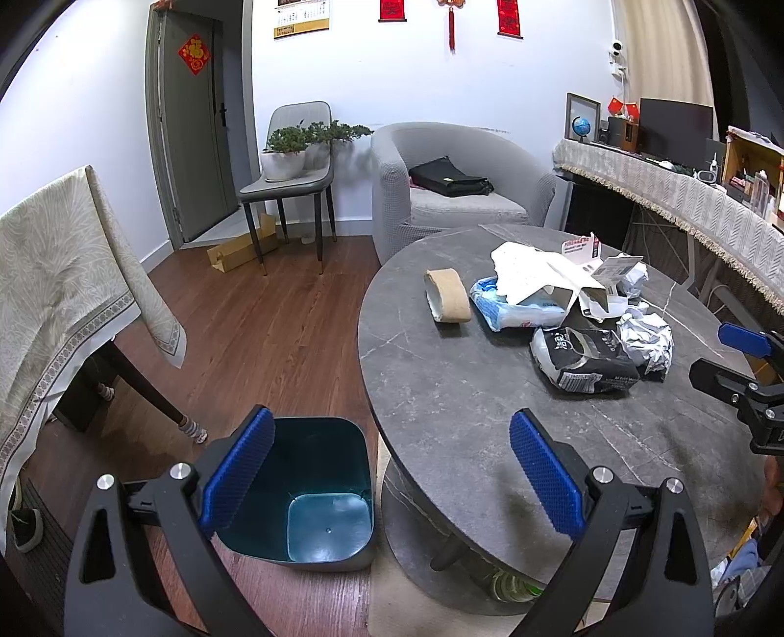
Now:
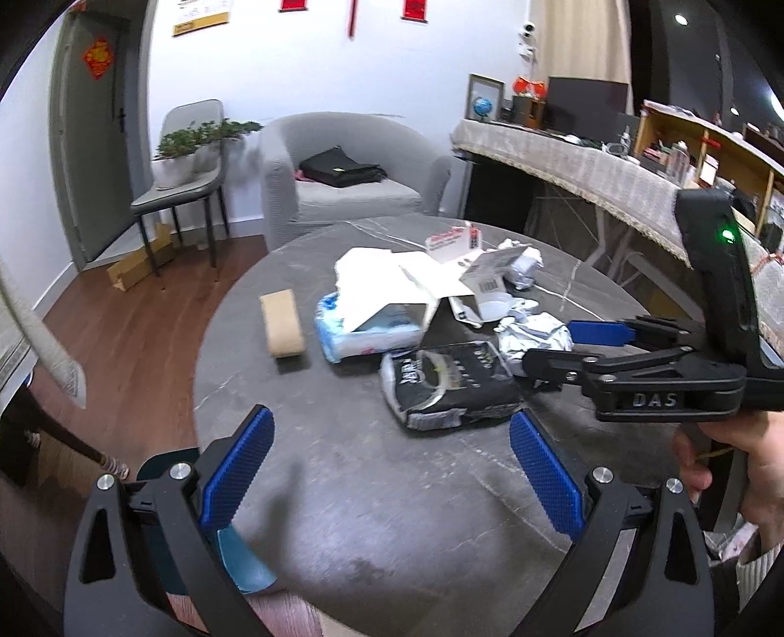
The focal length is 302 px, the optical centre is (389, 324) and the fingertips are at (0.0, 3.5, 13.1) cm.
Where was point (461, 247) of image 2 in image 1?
[586, 254]
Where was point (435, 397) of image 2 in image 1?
[581, 362]
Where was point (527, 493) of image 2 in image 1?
[640, 455]
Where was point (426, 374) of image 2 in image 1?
[574, 344]
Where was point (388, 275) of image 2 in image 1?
[537, 266]
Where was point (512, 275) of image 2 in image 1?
[624, 284]
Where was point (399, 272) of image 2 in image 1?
[545, 265]
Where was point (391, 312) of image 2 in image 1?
[541, 296]
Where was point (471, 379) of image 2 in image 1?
[603, 355]
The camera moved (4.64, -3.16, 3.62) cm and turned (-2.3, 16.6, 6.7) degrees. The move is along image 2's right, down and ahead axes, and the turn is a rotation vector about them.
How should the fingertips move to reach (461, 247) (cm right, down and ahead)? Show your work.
In image 1: (586, 254)
Lens distortion: too large to triangulate
Depth by eye ~ 26.3 cm
Right of the camera ~ 6.5 cm
Down from the camera ~ -7.0 cm
Offset = (right, down, depth) - fingertips = (6.5, -7.0, 26.3) - (0.0, 3.5, 13.1) = (6.5, -10.5, 13.2) cm
Is that point where the fingertips would close? no
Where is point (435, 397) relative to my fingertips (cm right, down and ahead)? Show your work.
In image 1: (581, 362)
Lens distortion: large, but it mostly cancels out here
Corrected for the turn = (581, 362) rotated by (2.3, -16.6, -6.7) degrees = (476, 331)
Disparity in y = 331 - 397 = -66 px
Pixels from centre = 331 - 324 = 7 px
Depth = (focal length * move down - pixels from centre * move ahead) / disparity = (302 * (-3.16) - 7 * 3.62) / (-66) = (-954.32 - 25.34) / (-66) = -979.66 / (-66) = 14.8 cm
Right of the camera = (x - centre x) * depth / focal length = (435 - 389) * 14.8 / 302 = 2.3 cm
Down from the camera = (y - centre y) * depth / focal length = (397 - 324) * 14.8 / 302 = 3.6 cm
Offset = (right, down, depth) - fingertips = (2.3, 3.6, 14.8) - (0.0, 3.5, 13.1) = (2.3, 0.1, 1.7) cm
Is that point where the fingertips would close? no
